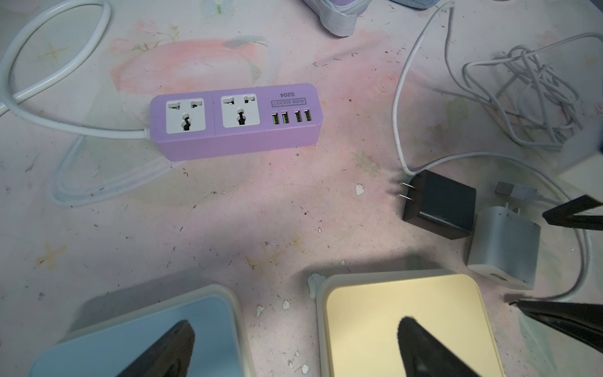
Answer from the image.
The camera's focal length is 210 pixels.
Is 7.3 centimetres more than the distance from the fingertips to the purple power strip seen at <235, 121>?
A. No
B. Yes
A

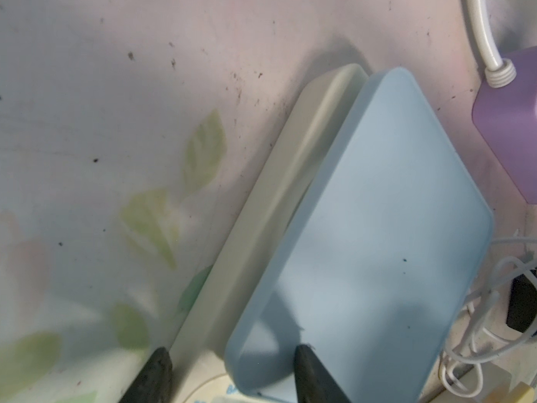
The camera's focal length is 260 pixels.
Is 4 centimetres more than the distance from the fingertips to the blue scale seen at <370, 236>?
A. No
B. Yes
A

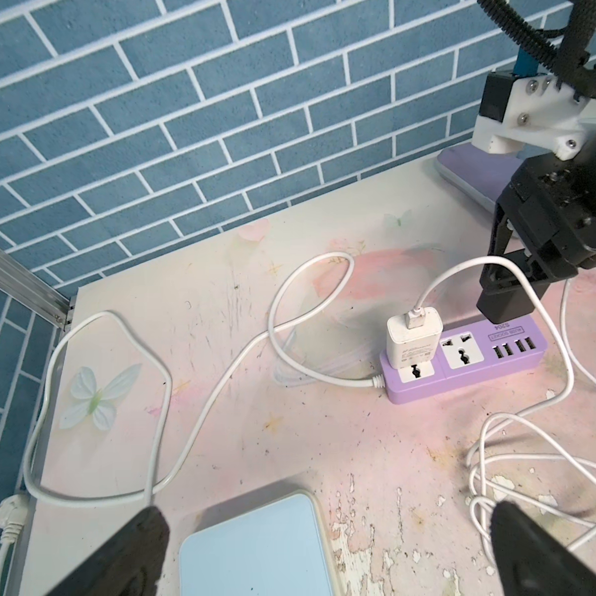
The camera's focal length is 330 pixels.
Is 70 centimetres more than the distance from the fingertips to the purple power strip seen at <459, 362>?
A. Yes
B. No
A

